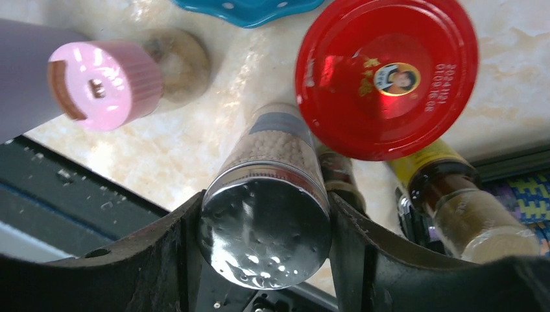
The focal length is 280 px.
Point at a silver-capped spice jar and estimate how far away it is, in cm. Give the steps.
Position in the image: (263, 244)
Endpoints: (203, 199), (327, 194)
Apparent size = sqrt((327 - 203)^2 + (199 - 194)^2) = 124 px
Physical size ≈ 5.1 cm
Depth = focal length * physical size / apparent size = 280 * 5.1 / 124 = 11.5 cm
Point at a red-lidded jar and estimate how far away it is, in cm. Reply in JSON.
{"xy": [386, 72], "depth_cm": 9.9}
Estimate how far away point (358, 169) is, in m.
0.26
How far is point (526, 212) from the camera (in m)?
0.21
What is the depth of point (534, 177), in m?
0.21
